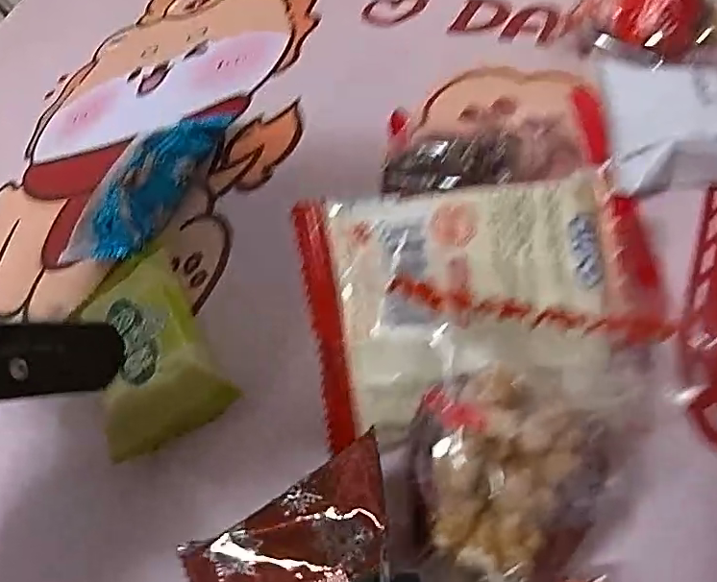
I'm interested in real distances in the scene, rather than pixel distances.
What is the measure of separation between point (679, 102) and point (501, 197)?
0.258ft

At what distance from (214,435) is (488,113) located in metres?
0.146

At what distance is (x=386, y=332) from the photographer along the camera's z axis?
0.472 ft

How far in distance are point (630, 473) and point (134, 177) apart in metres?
0.193

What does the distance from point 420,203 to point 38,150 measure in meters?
0.262

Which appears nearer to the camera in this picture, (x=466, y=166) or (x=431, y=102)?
(x=466, y=166)

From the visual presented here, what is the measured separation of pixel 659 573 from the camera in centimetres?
11.9

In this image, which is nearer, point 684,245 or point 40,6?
point 684,245

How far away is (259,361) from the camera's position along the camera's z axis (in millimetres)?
182

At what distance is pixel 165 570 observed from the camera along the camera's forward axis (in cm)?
15.8

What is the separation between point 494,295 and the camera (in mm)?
137

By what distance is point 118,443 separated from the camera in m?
0.170

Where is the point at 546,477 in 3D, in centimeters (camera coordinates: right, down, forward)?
(3.7, 3.6, 10.7)

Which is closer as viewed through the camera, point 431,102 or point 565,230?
point 565,230

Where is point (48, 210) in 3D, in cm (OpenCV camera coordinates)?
(-15.4, -4.8, 26.6)

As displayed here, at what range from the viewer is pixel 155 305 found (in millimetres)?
186

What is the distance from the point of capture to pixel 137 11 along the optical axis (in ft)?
1.151

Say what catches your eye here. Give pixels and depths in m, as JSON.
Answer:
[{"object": "crinkly brown foil packet", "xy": [287, 579], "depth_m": 0.119}]
